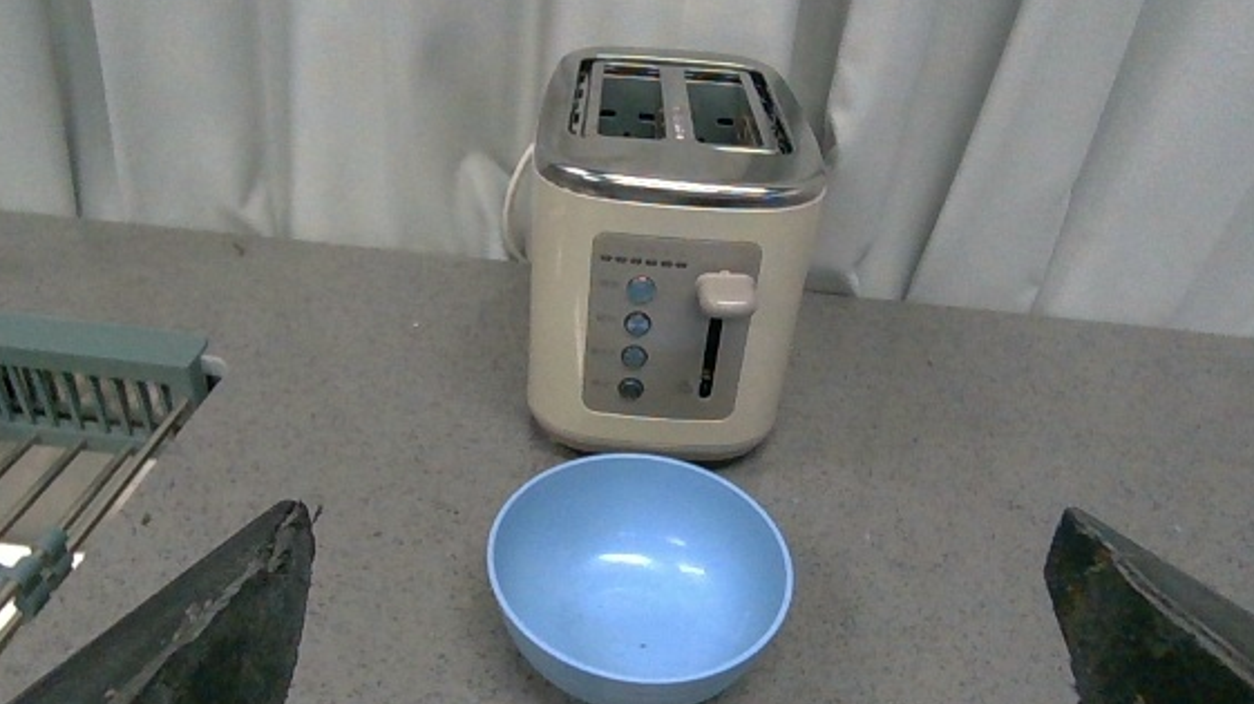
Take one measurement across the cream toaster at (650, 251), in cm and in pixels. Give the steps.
Physical span ≈ 14.4 cm
Opposite edges: (530, 242), (808, 264)
Apparent span = √((808 - 530)² + (264 - 242)²) = 279 px
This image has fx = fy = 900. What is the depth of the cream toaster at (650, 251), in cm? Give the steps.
Distance from the camera = focal length · physical span / apparent span = 900 · 14.4 / 279 = 46.5 cm
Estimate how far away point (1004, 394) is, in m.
0.62
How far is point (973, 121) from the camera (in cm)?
64.4
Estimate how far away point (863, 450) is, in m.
0.56
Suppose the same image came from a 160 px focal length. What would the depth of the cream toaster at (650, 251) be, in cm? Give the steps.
Distance from the camera = focal length · physical span / apparent span = 160 · 14.4 / 279 = 8.3 cm
